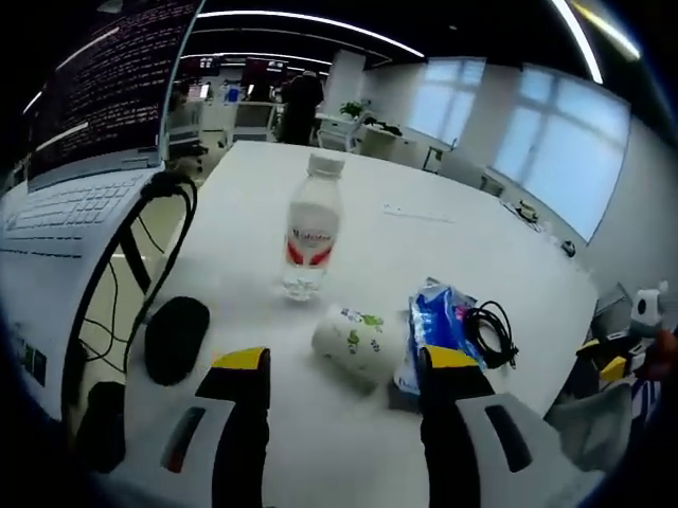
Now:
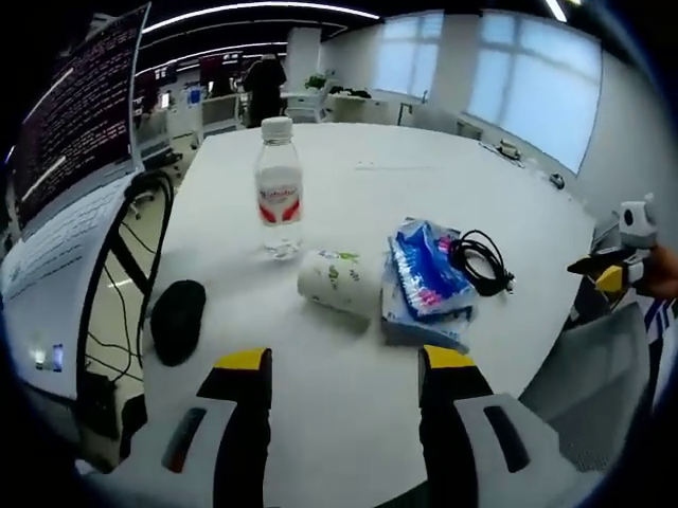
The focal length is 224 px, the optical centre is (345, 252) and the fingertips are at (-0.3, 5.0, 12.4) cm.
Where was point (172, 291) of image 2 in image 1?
[175, 305]
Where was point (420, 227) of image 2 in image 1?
[441, 292]
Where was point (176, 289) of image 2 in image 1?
[180, 304]
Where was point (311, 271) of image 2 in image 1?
[331, 329]
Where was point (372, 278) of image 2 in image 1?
[393, 348]
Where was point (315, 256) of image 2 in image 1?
[337, 314]
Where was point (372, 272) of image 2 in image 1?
[394, 341]
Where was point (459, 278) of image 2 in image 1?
[469, 348]
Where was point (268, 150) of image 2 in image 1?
[310, 186]
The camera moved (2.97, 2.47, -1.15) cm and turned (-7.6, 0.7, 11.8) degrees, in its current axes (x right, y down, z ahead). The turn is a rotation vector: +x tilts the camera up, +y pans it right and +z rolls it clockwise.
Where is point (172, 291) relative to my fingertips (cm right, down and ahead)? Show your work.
Same point in image 1: (175, 305)
Lens distortion: too large to triangulate
Depth by eye ≈ 19.7 cm
Right of the camera ≈ -19.8 cm
Down from the camera ≈ 4.5 cm
From the fingertips = (right, down, depth) - fingertips = (-19.8, 4.5, 19.7) - (-0.3, 5.0, 12.4) = (-19.5, -0.5, 7.3) cm
Between the fingers? no
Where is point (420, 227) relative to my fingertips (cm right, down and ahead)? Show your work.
Same point in image 1: (441, 292)
Lens distortion: too large to triangulate
Depth by eye ≈ 30.1 cm
Right of the camera ≈ 10.5 cm
Down from the camera ≈ -3.5 cm
From the fingertips = (right, down, depth) - fingertips = (10.5, -3.5, 30.1) - (-0.3, 5.0, 12.4) = (10.8, -8.5, 17.7) cm
Between the fingers? no
